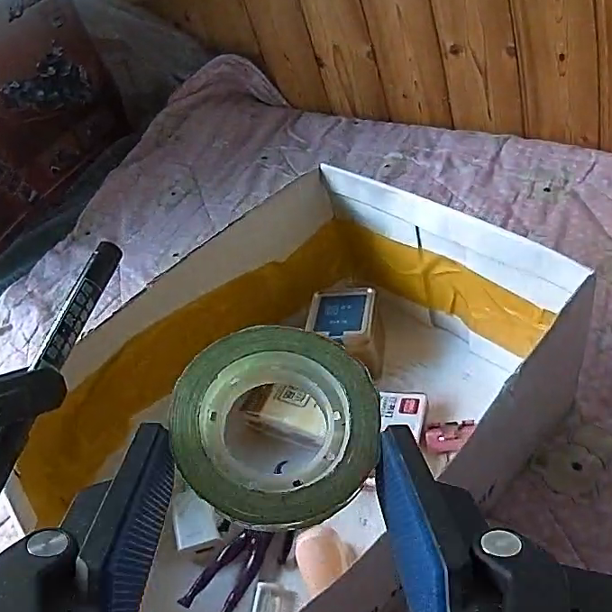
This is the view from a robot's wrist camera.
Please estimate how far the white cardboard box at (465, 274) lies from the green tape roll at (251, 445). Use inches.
7.4 in
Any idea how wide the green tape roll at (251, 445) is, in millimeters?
Somewhere near 47 mm.
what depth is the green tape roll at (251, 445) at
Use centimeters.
Estimated at 38.3 cm.
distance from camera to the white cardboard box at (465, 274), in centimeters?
Close to 34.2 cm.
